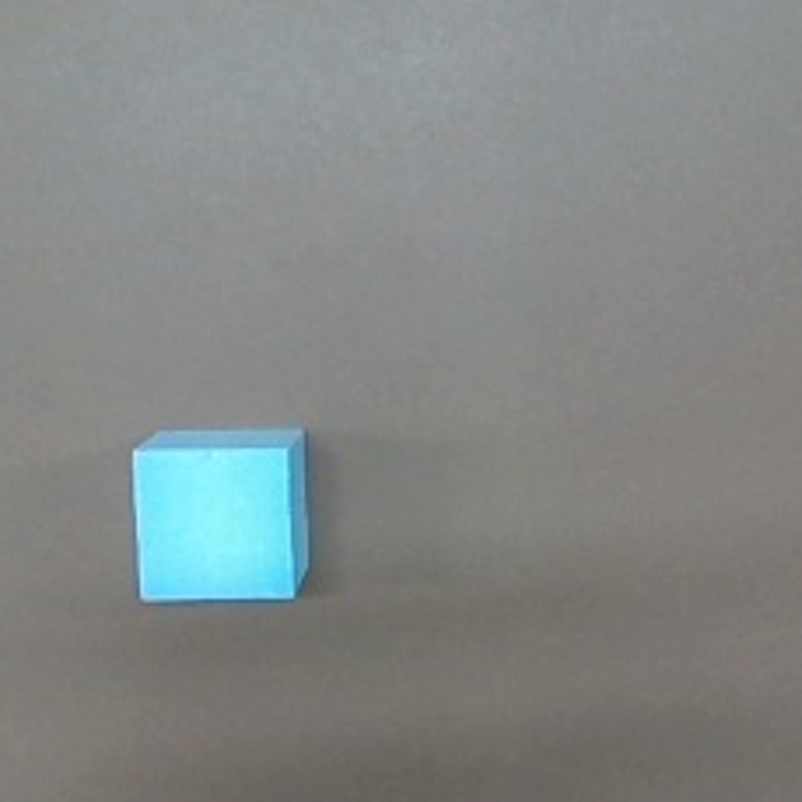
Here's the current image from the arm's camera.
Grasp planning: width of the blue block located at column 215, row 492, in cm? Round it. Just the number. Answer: 7
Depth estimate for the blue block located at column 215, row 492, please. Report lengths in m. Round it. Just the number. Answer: 0.54
